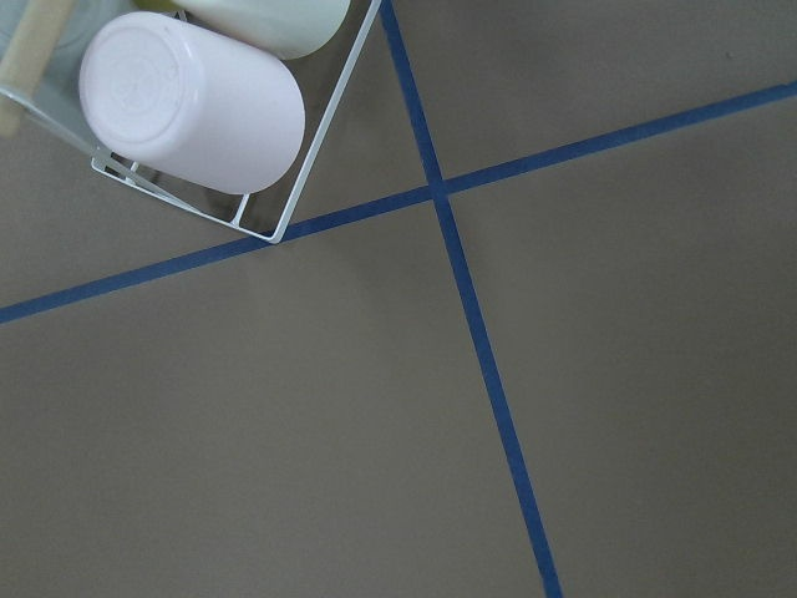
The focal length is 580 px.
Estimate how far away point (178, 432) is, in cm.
37.9
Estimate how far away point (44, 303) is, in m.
0.390
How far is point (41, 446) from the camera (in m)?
0.384
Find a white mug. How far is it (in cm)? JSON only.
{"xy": [187, 100], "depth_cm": 22.3}
